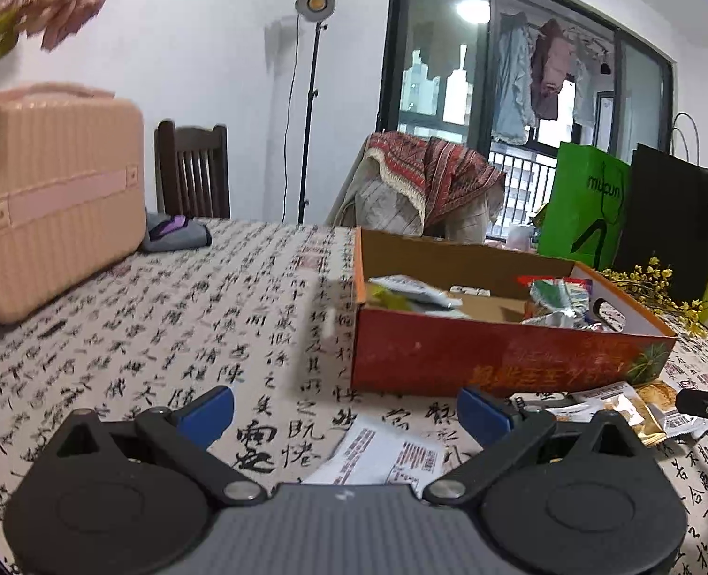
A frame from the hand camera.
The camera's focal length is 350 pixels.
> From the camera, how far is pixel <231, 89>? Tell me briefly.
112.4cm or so.
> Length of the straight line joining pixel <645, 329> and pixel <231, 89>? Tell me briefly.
roughly 139.7cm
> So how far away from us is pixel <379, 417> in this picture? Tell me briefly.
Maybe 22.6cm.
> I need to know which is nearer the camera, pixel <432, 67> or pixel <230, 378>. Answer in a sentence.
Pixel <230, 378> sits closer.
